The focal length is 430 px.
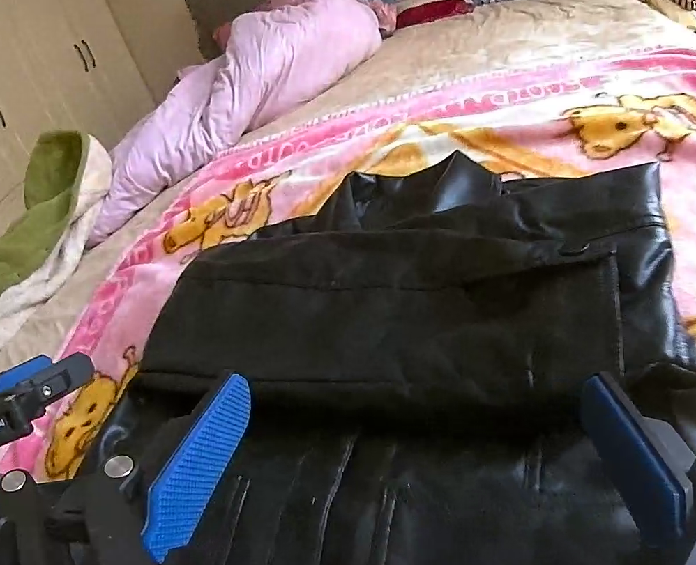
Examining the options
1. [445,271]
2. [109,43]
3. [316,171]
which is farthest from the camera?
[109,43]

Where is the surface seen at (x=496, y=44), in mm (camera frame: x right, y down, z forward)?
(339, -572, 870)

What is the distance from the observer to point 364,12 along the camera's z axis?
1106 mm

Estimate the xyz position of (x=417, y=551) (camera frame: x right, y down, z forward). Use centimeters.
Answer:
(2.8, 13.0, 17.6)

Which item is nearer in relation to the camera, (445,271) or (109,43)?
(445,271)

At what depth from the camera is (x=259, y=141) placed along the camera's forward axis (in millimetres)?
848

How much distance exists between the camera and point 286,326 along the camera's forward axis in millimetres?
314

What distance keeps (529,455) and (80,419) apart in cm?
43.1

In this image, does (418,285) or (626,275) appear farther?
(418,285)

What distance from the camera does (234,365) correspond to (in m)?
0.300

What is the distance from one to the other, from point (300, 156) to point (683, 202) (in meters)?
0.535

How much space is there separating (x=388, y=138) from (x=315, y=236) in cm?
27.3

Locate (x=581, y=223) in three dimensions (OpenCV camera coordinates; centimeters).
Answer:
(15.2, -3.8, 24.9)

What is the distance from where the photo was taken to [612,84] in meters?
0.475

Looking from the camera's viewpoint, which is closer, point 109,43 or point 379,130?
point 379,130

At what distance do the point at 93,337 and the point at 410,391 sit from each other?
0.482m

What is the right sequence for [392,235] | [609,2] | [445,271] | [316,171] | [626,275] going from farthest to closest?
[609,2] > [316,171] > [392,235] > [445,271] > [626,275]

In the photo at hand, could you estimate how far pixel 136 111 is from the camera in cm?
254.8

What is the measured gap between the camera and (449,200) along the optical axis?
0.351 meters

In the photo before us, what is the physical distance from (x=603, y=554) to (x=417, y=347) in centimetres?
15.2

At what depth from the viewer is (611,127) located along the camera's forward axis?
0.378 metres

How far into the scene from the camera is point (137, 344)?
1.466ft

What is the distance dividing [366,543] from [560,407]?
119 millimetres
